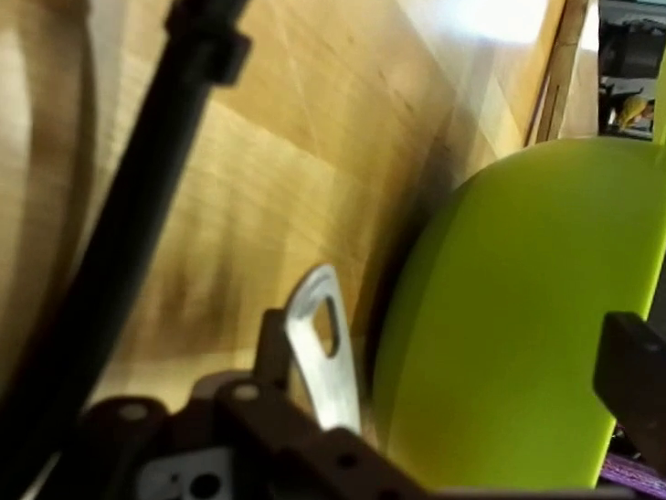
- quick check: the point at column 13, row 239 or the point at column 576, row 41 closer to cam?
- The point at column 13, row 239 sits closer.
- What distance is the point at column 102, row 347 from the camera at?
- 10.8 cm or so.
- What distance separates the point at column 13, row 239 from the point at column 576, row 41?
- I get 43.8 cm.
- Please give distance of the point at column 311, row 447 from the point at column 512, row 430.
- approx 12.7 cm
